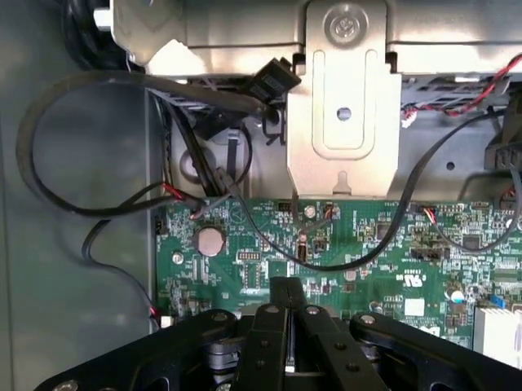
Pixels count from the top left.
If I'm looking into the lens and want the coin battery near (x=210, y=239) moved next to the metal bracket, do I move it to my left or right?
Left.

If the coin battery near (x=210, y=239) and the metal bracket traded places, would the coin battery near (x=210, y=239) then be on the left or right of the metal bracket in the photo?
Right.

